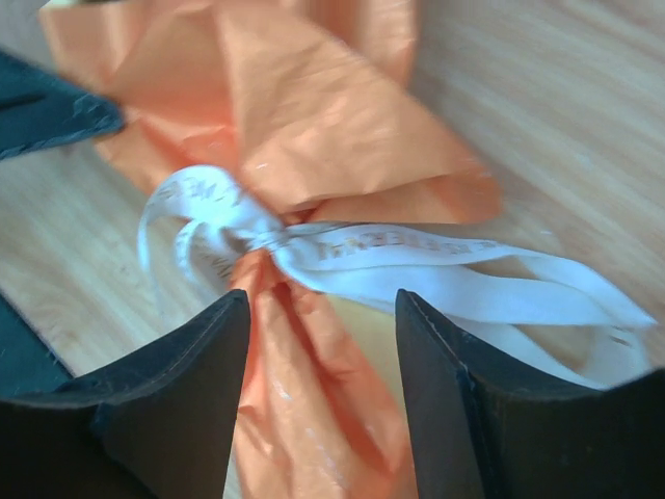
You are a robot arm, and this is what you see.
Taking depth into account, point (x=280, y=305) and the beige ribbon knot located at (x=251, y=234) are 0.03 m apart.
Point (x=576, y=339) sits 0.22 m from the camera.
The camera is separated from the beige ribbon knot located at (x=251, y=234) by 0.20 m.
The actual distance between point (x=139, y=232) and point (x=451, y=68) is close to 0.21 m.
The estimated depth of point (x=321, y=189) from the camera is 0.18 m.
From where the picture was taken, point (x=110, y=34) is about 0.21 m away.
